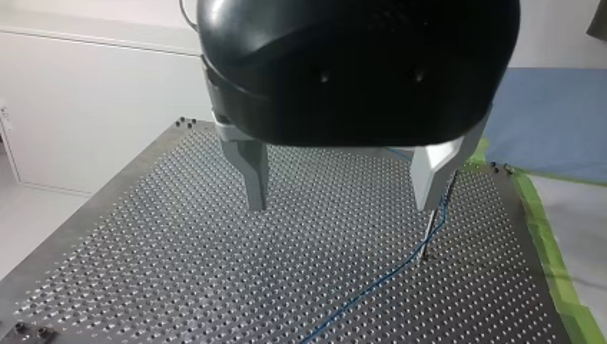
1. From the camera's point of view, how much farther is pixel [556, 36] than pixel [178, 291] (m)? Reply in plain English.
From the viewpoint, pixel [556, 36] is farther than pixel [178, 291] by approximately 0.83 m.
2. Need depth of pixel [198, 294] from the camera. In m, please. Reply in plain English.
As far as I can tell, pixel [198, 294] is 0.61 m from the camera.
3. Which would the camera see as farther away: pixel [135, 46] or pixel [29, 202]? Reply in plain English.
Between pixel [135, 46] and pixel [29, 202], the one lying at greater depth is pixel [29, 202].
